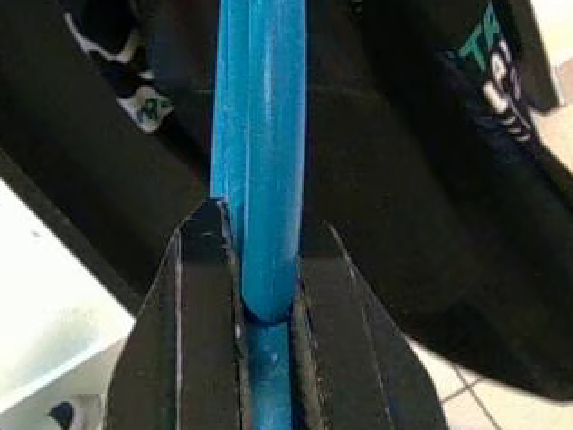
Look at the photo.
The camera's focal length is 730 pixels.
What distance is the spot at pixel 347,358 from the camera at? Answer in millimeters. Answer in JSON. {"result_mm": 77}
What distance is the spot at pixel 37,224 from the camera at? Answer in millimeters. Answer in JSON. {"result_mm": 1186}
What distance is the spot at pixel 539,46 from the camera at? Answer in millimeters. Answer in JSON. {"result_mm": 1203}
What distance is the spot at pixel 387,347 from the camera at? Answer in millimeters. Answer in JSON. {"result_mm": 80}
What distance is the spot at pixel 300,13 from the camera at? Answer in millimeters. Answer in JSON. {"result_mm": 81}
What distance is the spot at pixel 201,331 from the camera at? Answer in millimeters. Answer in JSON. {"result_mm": 78}
